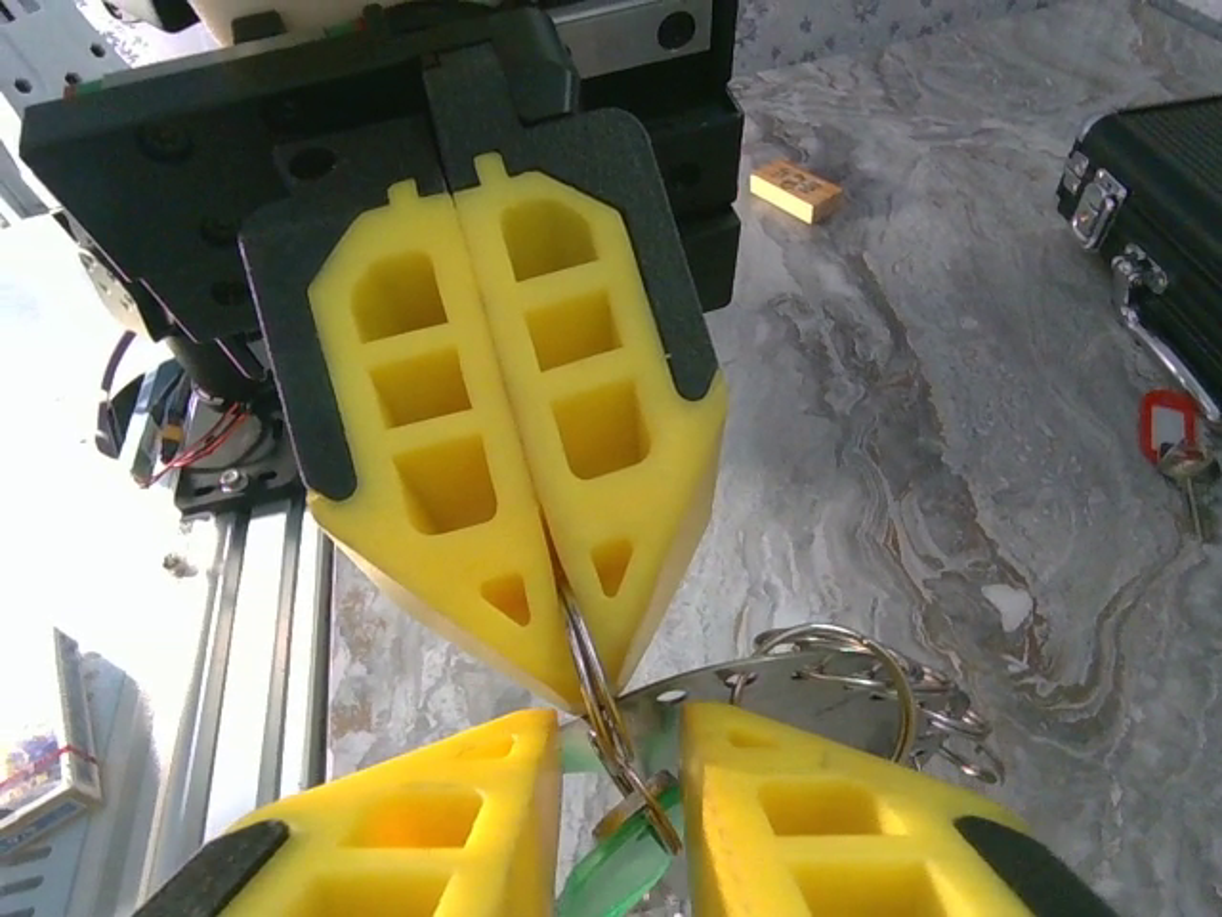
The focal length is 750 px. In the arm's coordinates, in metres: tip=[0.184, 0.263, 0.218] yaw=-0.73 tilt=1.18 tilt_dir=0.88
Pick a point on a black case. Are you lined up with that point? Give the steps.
Black case: at (1138, 191)
Spot straight below the gripper: (622, 741)
Gap right in the picture ~ 0.264 m
Gap up in the picture ~ 0.323 m
Picture right, in the arm's axes = (cos(yaw), sin(yaw)) = (cos(-0.73), sin(-0.73)) = (0.745, -0.667)
Picture up, in the arm's axes = (-sin(yaw), cos(yaw)) = (0.667, 0.745)
Move = gap right * picture right + gap up * picture up = 0.264 * (0.745, -0.667) + 0.323 * (0.667, 0.745) = (0.412, 0.065) m
Target = tip + move = (0.184, 0.263) + (0.412, 0.065) = (0.596, 0.328) m
Distance to move = sqrt(0.412**2 + 0.065**2) = 0.417 m
Lined up (within 0.02 m)? 0.417 >= 0.02, so no
